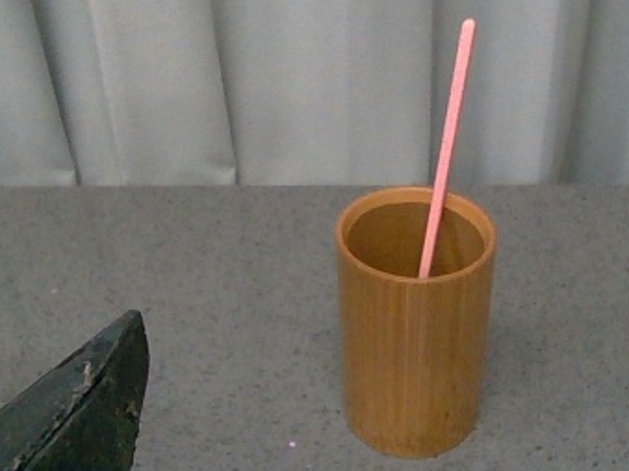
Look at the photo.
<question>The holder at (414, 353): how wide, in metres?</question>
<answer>Somewhere near 0.075 m.</answer>
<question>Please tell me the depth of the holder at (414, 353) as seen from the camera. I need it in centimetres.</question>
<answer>That's 36.8 cm.</answer>
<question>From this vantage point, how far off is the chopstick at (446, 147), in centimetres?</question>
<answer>Roughly 39.9 cm.</answer>
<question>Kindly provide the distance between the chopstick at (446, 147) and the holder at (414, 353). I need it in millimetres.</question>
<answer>Around 109 mm.</answer>
